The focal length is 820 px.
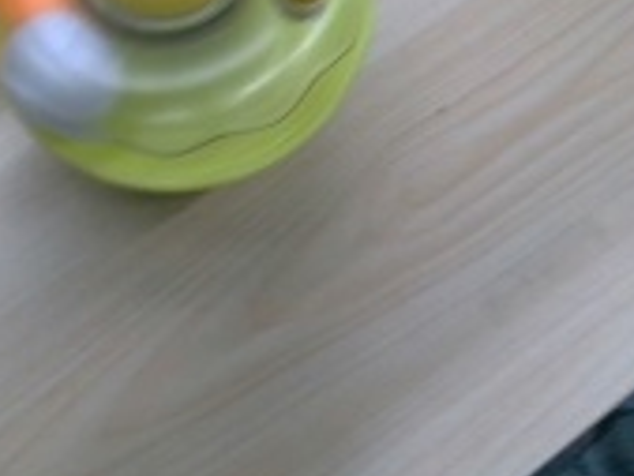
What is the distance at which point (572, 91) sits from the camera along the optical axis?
231 mm

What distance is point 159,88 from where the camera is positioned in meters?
0.16

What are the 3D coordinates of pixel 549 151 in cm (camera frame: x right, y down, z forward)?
(6.1, -2.3, 22.5)

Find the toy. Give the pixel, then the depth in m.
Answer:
[174,16], 0.157 m

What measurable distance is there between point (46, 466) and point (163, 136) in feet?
0.28

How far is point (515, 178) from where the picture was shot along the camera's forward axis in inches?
8.75

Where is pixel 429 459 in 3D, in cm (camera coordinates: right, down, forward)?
(2.7, 5.4, 20.1)

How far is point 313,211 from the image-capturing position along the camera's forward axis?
0.696ft

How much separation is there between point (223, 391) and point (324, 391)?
0.03 metres

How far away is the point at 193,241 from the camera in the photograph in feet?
0.68

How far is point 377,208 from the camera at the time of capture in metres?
0.21

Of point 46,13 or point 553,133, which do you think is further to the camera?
point 553,133

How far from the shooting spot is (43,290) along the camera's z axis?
197 mm

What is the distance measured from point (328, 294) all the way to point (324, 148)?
0.128ft

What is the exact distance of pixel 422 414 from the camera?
0.20 m

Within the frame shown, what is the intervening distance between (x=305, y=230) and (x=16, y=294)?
75 mm

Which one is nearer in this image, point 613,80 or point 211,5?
point 211,5

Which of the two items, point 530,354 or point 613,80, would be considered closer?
point 530,354
